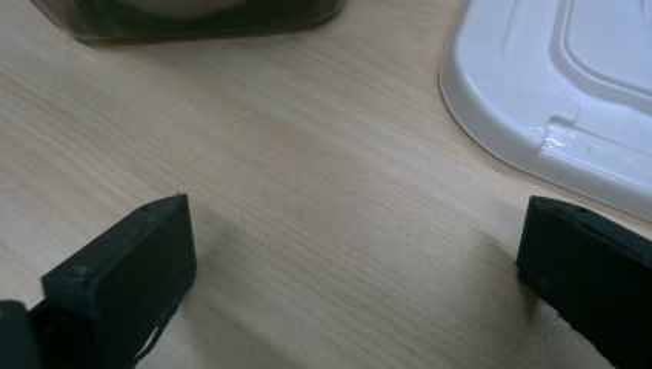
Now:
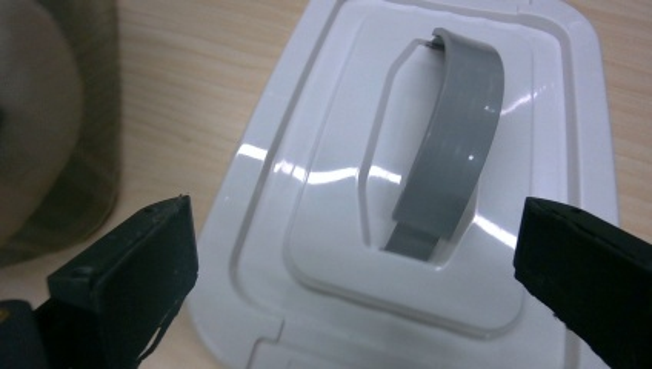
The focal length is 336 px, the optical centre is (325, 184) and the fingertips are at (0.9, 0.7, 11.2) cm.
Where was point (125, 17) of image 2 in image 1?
out of view
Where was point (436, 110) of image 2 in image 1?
out of view
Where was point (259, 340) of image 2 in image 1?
[553, 118]
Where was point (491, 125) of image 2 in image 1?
out of view
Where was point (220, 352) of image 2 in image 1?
[511, 122]
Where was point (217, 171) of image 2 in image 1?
out of view
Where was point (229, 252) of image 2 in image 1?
[500, 36]
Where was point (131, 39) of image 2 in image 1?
out of view
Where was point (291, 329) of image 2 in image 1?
[588, 116]
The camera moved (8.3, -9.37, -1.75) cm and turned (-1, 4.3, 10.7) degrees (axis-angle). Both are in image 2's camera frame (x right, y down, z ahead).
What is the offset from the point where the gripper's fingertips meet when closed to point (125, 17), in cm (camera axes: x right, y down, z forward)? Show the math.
In image 1: out of view, so can't triangulate
Depth by eye: about 22.2 cm
Right of the camera: about -13.4 cm
Down from the camera: about -11.2 cm
From the fingertips = (right, down, depth) - fingertips = (-13.4, -11.2, 22.2) - (0.9, 0.7, 11.2) = (-14.3, -11.9, 11.0) cm
Is that point where the fingertips would close? no
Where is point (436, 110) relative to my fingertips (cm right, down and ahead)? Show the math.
In image 1: out of view, so can't triangulate
Depth by eye: about 12.7 cm
Right of the camera = (x - centre x) * depth / focal length = (436 - 325) * 12.7 / 336 = 4.2 cm
Down from the camera = (y - centre y) * depth / focal length = (110 - 184) * 12.7 / 336 = -2.8 cm
From the fingertips = (right, down, depth) - fingertips = (4.2, -2.8, 12.7) - (0.9, 0.7, 11.2) = (3.3, -3.5, 1.5) cm
Is that point where the fingertips would close? no
